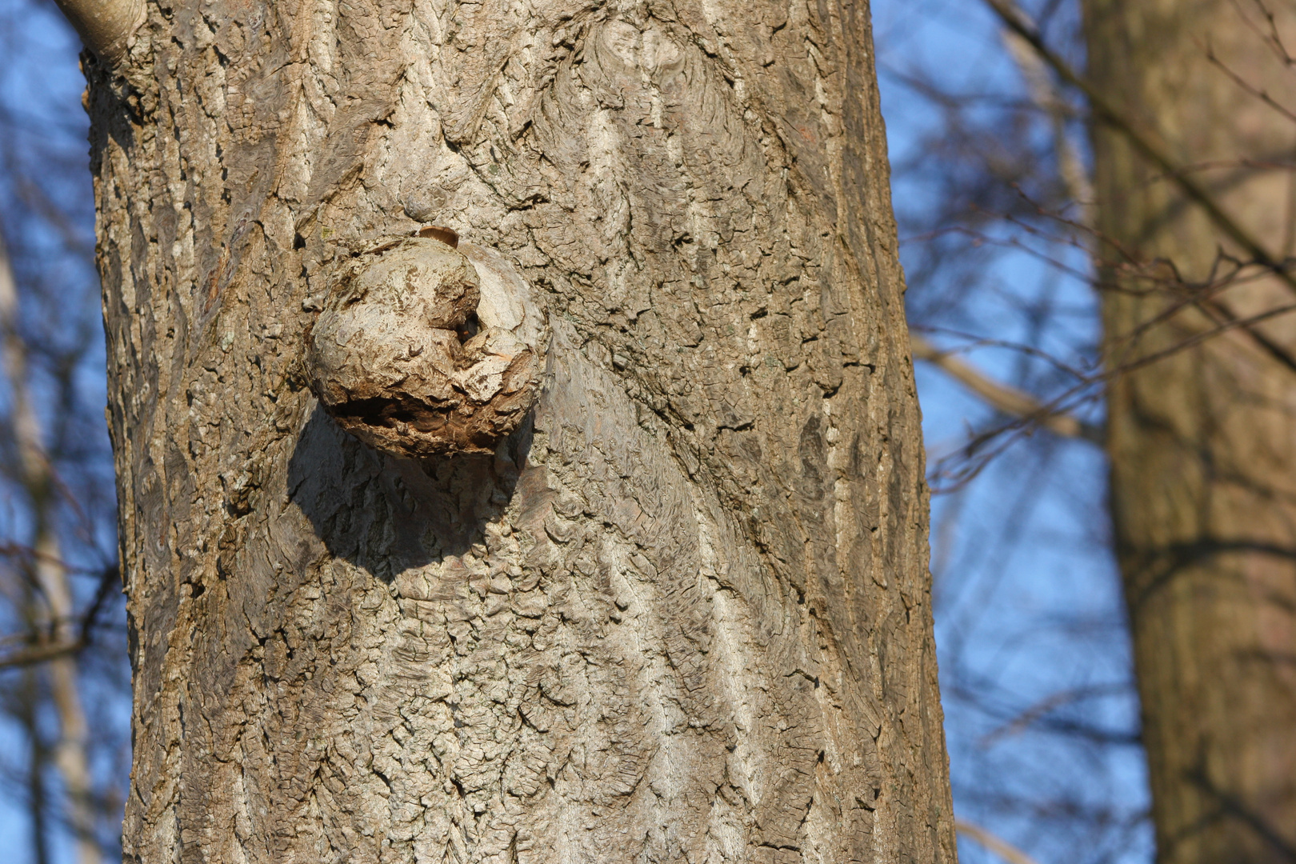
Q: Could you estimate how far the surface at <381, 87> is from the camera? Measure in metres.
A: 0.856 metres
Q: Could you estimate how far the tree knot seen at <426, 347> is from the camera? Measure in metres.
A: 0.752 metres
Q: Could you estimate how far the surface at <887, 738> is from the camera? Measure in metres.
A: 0.859 metres
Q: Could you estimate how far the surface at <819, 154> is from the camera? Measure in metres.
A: 0.916 metres
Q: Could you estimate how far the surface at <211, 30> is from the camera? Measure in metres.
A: 0.915 metres
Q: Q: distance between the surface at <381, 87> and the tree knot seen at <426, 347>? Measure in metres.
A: 0.191 metres
